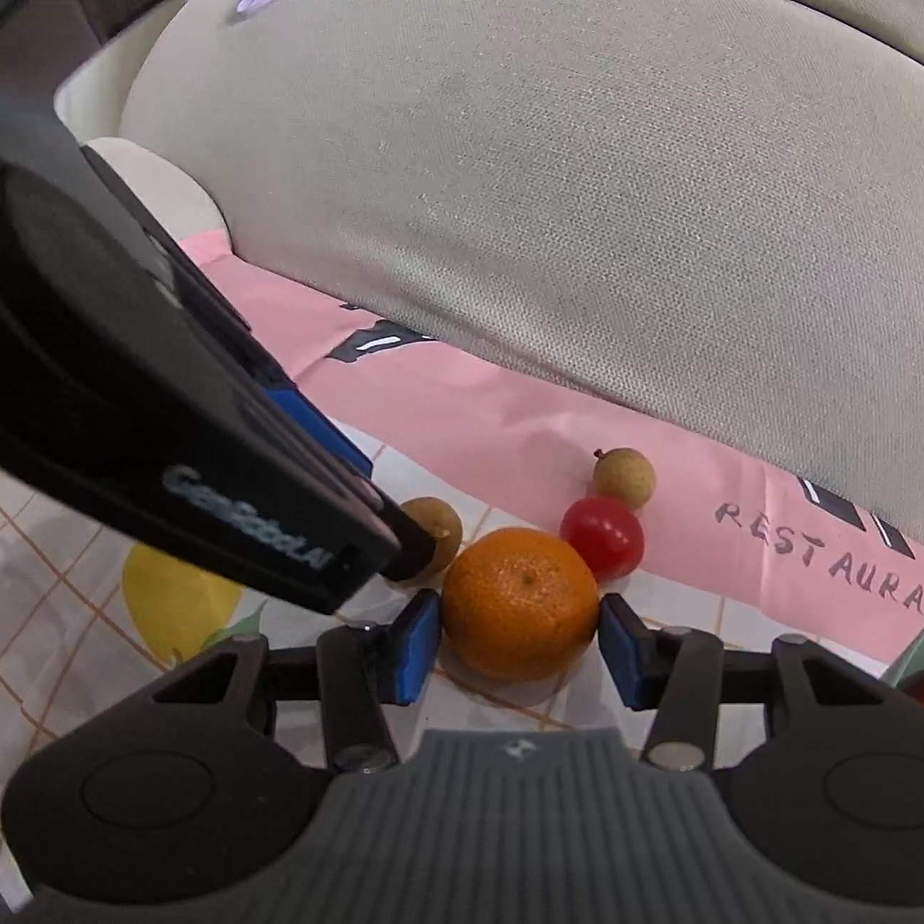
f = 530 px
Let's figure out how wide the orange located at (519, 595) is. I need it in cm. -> 4.1 centimetres
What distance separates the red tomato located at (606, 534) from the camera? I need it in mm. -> 182 millimetres
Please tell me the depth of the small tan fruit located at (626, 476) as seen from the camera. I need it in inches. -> 8.0 inches
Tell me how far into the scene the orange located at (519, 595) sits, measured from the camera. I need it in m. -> 0.125 metres
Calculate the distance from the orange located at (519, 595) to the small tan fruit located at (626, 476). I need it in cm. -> 9.3 centimetres
